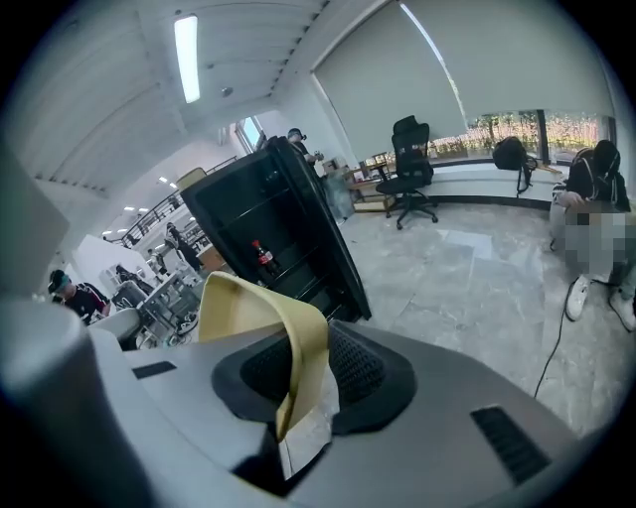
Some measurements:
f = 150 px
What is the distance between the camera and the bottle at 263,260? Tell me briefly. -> Approximately 21.3 in.
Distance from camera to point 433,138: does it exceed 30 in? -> Yes.
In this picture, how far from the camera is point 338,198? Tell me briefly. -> Around 86.4 in.
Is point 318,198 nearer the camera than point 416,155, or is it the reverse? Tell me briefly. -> Point 318,198 is closest.
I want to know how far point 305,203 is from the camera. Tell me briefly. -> It's about 20.5 in away.
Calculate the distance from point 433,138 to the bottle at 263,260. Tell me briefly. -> Approximately 76.3 in.
